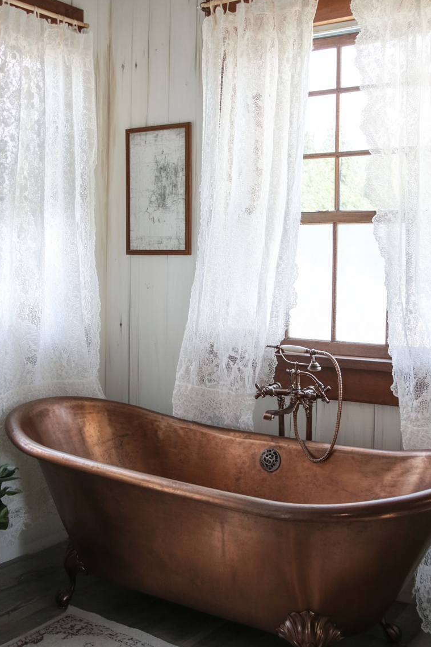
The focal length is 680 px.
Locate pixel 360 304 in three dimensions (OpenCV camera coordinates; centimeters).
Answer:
(62, -8, 289)

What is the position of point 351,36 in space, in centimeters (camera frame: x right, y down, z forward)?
(57, -121, 285)

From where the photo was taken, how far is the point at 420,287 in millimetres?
2437

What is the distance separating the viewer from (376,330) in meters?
2.85

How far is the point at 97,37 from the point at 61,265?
123 cm

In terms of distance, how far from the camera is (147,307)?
344cm

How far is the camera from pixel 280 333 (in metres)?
2.77

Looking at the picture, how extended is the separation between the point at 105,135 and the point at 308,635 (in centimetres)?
254

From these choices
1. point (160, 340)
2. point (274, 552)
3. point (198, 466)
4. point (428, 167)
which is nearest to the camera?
point (274, 552)

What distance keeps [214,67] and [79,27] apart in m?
0.79

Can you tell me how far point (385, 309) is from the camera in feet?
9.27

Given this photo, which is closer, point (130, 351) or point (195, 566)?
point (195, 566)

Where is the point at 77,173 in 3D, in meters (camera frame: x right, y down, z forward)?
(-0.63, -0.69, 3.14)

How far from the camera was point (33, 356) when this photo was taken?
3007mm

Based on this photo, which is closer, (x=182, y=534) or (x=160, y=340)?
(x=182, y=534)

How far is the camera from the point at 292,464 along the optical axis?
2649 mm

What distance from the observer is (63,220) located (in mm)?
3099

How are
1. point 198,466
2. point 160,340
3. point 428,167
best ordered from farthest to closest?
1. point 160,340
2. point 198,466
3. point 428,167

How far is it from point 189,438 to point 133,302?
88 cm

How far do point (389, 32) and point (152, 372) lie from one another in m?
1.88

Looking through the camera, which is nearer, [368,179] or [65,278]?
[368,179]

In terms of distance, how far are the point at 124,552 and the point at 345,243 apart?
59.8 inches

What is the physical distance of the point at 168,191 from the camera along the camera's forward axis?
3.32 metres
